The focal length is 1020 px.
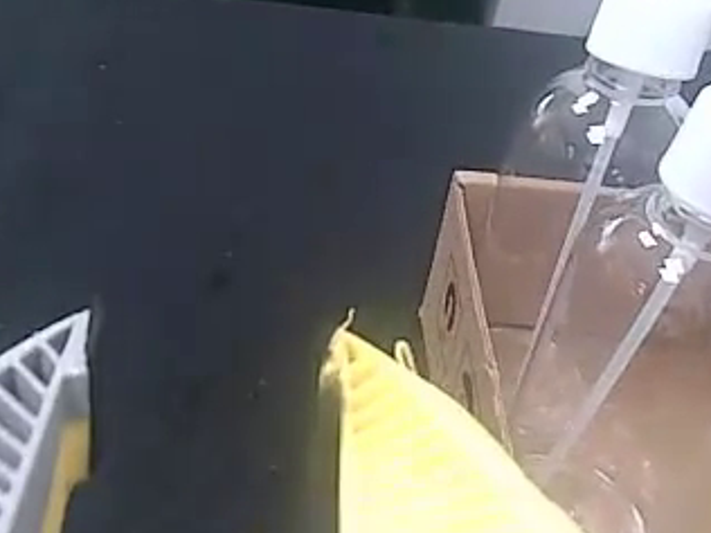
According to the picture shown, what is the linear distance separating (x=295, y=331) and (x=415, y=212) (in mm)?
70

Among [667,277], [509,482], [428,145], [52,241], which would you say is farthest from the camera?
[428,145]

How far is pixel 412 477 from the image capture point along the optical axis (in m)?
0.105

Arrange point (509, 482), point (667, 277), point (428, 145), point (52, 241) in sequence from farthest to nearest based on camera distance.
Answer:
point (428, 145) → point (52, 241) → point (667, 277) → point (509, 482)

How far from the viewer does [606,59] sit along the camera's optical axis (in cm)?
22.1

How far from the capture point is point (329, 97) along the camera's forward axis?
38.2 cm

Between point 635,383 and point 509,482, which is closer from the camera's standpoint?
point 509,482

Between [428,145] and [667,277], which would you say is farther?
[428,145]

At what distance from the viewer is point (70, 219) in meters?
0.309

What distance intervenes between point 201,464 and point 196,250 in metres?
0.076

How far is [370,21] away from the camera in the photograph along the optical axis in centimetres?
42.9

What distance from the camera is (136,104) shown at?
35.7 centimetres

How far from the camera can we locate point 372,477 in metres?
0.106

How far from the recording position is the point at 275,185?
1.115 feet

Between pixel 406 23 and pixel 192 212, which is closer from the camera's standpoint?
pixel 192 212

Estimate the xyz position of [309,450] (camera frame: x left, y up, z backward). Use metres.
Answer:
(0.012, -0.046, -0.266)

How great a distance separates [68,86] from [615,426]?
0.725 ft

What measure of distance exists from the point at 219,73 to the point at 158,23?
1.61 inches

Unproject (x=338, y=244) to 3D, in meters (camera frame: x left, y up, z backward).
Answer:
(0.005, 0.007, -0.325)

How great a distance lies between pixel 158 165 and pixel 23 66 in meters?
0.075

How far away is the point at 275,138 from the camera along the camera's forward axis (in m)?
0.359

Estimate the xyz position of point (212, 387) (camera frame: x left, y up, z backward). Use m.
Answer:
(0.038, -0.032, -0.274)

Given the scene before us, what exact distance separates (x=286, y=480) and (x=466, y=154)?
0.519 feet
